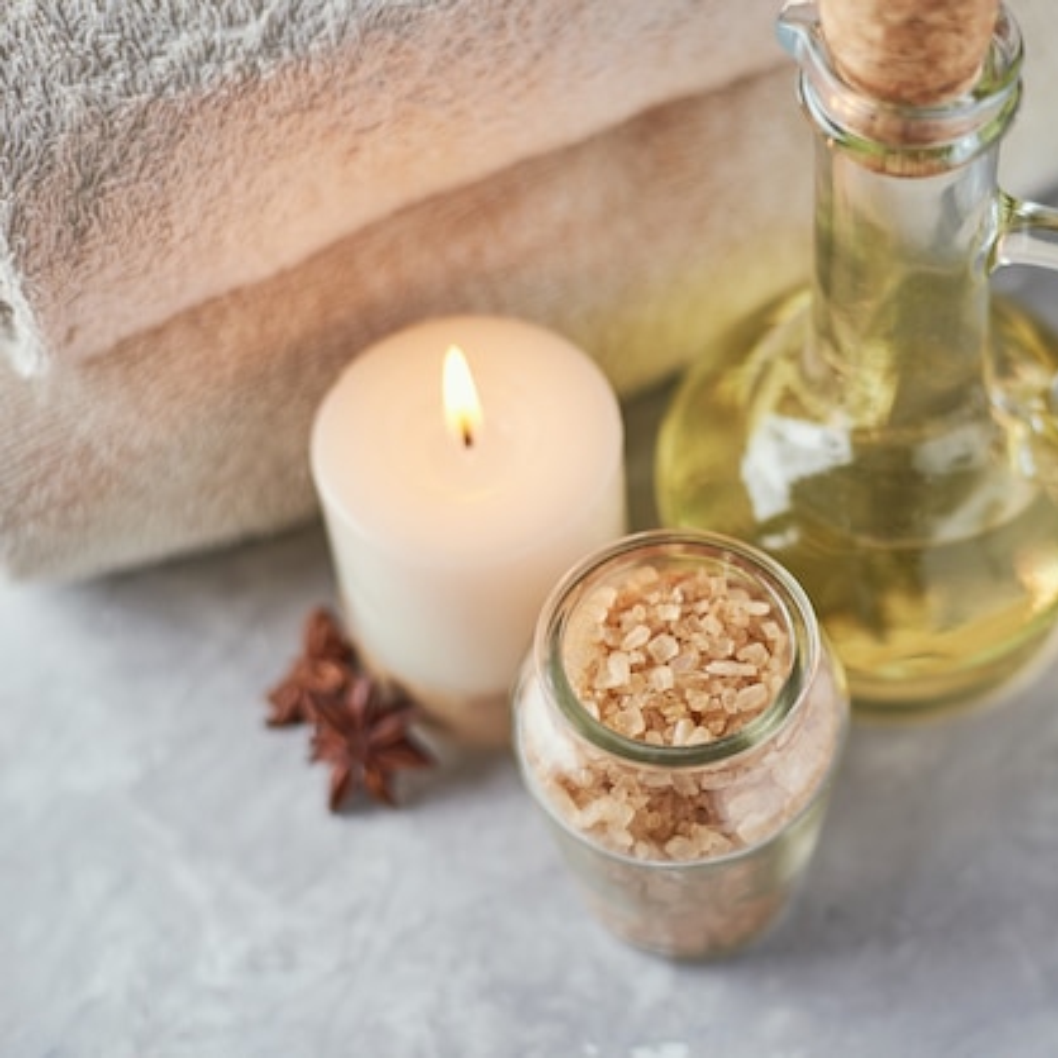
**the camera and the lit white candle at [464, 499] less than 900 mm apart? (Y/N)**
Y.

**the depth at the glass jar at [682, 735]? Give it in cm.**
~58.2 cm.

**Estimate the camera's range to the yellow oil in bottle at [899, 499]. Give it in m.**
~0.629 m.

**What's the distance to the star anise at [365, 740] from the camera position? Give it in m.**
~0.660 m.

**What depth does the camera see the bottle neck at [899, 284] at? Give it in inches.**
~23.5 in.

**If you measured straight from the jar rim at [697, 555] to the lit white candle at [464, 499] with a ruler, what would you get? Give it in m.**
~0.053 m.

